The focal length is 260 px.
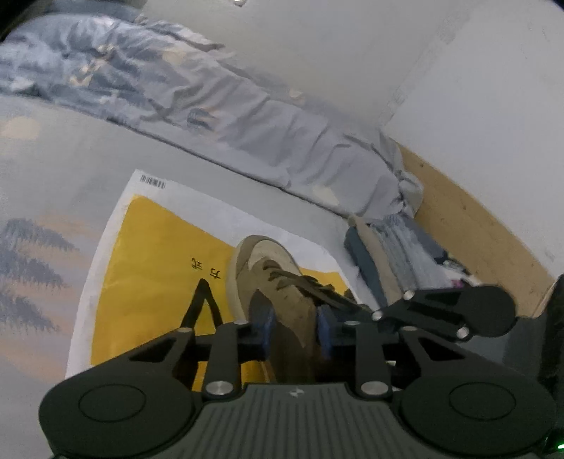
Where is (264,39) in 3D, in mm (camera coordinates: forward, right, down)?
(988, -154, -1014)

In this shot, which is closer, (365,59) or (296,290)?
(296,290)

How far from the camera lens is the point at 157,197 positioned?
0.883 feet

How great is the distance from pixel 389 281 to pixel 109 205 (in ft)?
1.63

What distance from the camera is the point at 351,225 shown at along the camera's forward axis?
0.63m

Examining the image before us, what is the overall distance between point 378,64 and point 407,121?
1.348 feet

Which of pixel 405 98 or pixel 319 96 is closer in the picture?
pixel 319 96

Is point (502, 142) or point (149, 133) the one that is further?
point (502, 142)

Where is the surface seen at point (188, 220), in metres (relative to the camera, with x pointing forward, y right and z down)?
(0.292, -0.127, -0.032)

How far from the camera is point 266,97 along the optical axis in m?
0.81

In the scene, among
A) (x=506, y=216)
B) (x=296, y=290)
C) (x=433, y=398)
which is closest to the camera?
(x=433, y=398)

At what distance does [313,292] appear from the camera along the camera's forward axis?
20.6 cm

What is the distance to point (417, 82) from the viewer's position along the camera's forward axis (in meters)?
1.39

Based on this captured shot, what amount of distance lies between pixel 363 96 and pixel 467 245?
1.04 meters

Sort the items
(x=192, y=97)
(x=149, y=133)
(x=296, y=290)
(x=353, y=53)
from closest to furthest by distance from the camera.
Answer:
(x=296, y=290) < (x=149, y=133) < (x=192, y=97) < (x=353, y=53)

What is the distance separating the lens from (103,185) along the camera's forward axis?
0.25m

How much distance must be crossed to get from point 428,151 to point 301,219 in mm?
1092

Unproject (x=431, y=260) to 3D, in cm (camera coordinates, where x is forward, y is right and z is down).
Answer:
(67.8, 38.4, 3.8)

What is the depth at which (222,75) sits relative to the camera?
27.06 inches

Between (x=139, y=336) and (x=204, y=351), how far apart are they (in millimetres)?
104

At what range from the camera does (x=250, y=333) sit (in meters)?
0.10

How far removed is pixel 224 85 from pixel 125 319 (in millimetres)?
785

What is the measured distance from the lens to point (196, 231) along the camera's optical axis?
29.4 cm
